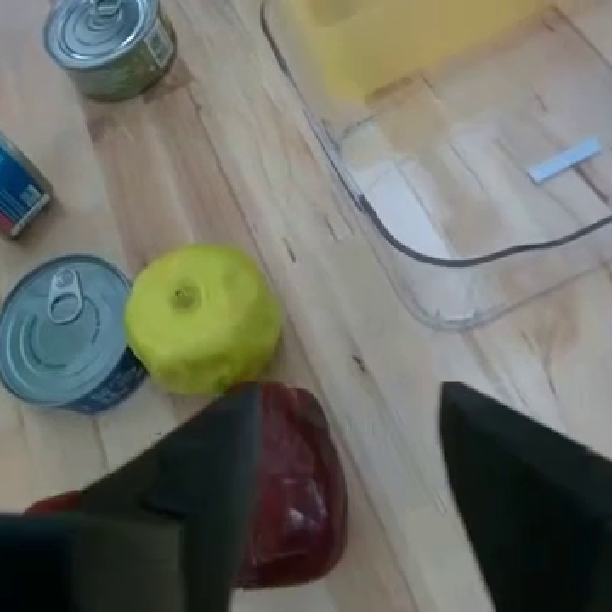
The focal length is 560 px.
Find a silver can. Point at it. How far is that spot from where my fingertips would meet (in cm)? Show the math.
Where the fingertips would meet: pixel (352, 403), depth ~ 10.9 cm
Silver can: pixel (111, 41), depth ~ 36.7 cm
Ahead = object depth - fingertip depth = 36.7 - 10.9 = 25.8 cm
Right of the fingertips ~ -13.5 cm
Down from the fingertips ~ -19.7 cm
Distance = sqrt(ahead**2 + right**2 + down**2) = sqrt(25.8**2 + (-13.5)**2 + (-19.7)**2) = 35.2 cm
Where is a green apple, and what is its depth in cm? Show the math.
Pixel: (204, 311)
Opposite edges: (126, 319), (281, 319)
Apparent size = 281 - 126 = 155 px
True size ~ 7.2 cm
Distance from the camera = focal length * true size / apparent size = 560 * 7.2 / 155 = 26.0 cm
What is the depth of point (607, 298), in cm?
27.4
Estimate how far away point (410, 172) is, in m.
0.322
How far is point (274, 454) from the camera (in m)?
0.222
